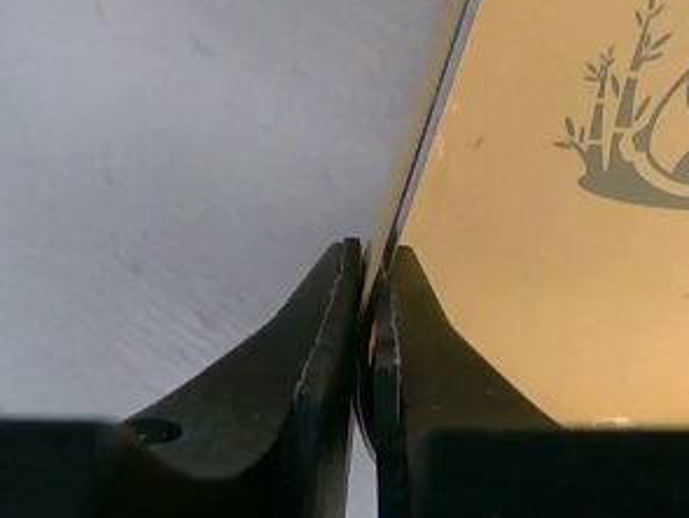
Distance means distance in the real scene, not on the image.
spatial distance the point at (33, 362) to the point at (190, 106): 102 mm.
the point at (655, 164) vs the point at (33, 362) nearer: The point at (655, 164).
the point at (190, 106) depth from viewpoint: 316 mm.
